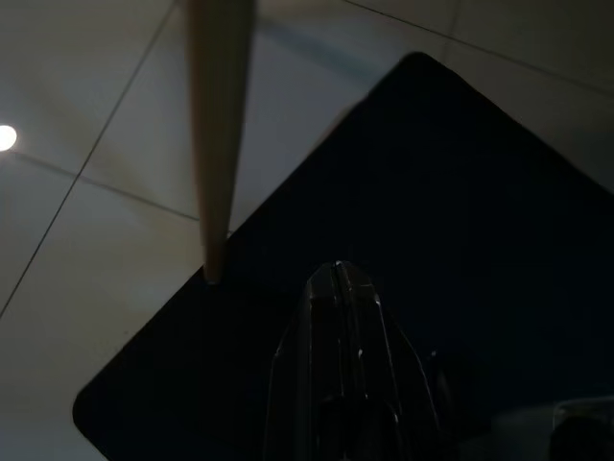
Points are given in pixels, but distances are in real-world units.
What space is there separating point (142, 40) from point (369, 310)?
0.839 meters

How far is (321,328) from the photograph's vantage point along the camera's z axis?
0.079 m

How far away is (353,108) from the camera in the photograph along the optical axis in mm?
780

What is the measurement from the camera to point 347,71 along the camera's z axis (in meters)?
0.810

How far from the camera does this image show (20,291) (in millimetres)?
600

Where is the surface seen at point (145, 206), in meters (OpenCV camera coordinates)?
(-0.276, -0.039, 0.657)

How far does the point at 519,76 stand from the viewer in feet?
2.813

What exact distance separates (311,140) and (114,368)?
0.517 metres

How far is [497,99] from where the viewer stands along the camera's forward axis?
836 mm

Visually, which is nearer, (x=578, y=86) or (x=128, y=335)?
(x=128, y=335)

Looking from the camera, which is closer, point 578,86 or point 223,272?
point 223,272

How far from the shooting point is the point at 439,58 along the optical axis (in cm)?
84.4

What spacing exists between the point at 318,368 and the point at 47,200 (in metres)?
0.726

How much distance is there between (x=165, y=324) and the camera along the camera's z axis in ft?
1.990

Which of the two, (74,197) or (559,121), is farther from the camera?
(559,121)

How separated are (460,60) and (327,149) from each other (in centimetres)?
39.1

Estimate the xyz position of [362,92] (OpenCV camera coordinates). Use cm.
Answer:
(11.8, -28.4, 79.9)

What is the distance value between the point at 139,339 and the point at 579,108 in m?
1.029

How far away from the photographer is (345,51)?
32.44 inches

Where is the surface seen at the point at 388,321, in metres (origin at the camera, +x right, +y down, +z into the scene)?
(0.017, 0.019, 0.080)

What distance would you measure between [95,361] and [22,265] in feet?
0.652
